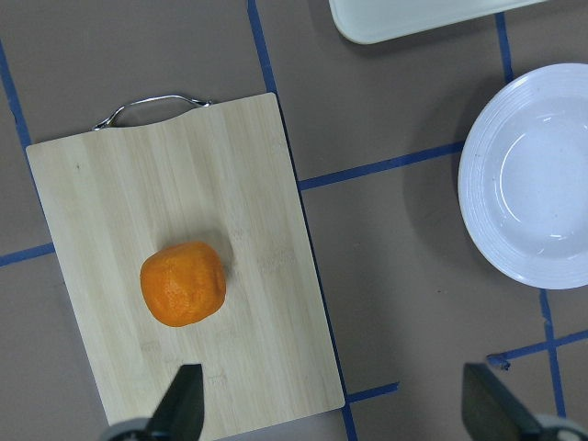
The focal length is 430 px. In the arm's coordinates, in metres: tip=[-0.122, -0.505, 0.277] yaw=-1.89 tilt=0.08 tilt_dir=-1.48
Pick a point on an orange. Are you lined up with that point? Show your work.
Orange: pixel (184, 283)
Going straight down, the gripper lands at: (290, 258)
Gap right in the picture ≈ -0.094 m
Gap up in the picture ≈ -0.007 m
Picture right, in the arm's axes = (cos(yaw), sin(yaw)) = (cos(-1.89), sin(-1.89)) = (-0.314, -0.949)
Picture up, in the arm's axes = (-sin(yaw), cos(yaw)) = (0.949, -0.314)
Move = gap right * picture right + gap up * picture up = -0.094 * (-0.314, -0.949) + (-0.007) * (0.949, -0.314) = (0.023, 0.091) m
Target = tip + move = (-0.122, -0.505) + (0.023, 0.091) = (-0.099, -0.414) m
Distance to move = sqrt(0.023^2 + 0.091^2) = 0.094 m
Lined up (within 0.02 m)? 0.094 >= 0.02, so no
